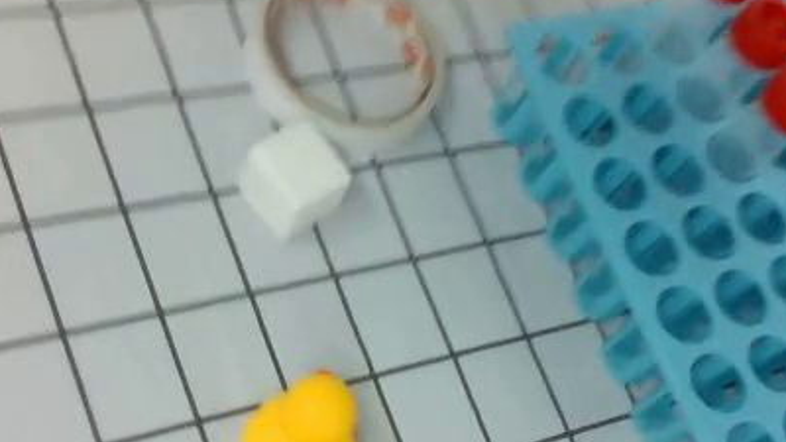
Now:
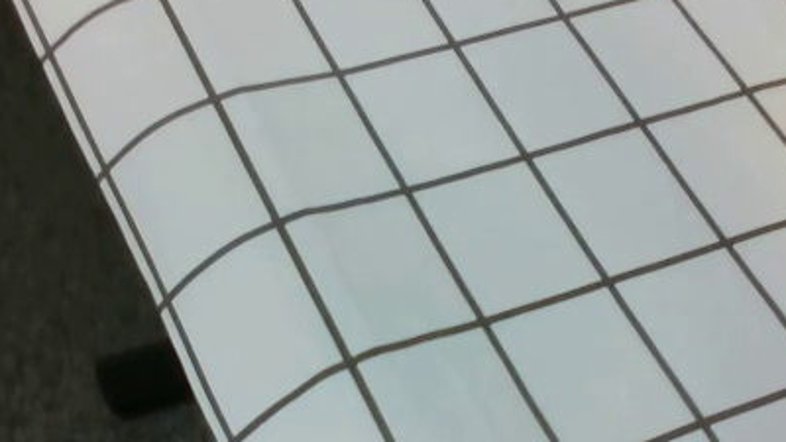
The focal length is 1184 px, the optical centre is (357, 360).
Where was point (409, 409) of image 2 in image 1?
out of view
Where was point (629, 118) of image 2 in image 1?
out of view
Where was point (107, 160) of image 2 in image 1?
out of view
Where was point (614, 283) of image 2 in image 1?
out of view
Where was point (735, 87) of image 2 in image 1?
[190, 416]
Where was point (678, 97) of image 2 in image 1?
[141, 423]
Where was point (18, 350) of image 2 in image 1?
out of view
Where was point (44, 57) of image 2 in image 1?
out of view
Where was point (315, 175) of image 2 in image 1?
out of view
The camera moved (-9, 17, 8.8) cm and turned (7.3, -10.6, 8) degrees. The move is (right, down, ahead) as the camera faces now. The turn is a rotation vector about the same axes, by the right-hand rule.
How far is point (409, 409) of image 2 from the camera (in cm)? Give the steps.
Same point in image 1: out of view, so can't triangulate
Estimated depth ≈ 30.1 cm
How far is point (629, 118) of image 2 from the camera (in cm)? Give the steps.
Same point in image 1: out of view, so can't triangulate
Estimated depth ≈ 36.3 cm
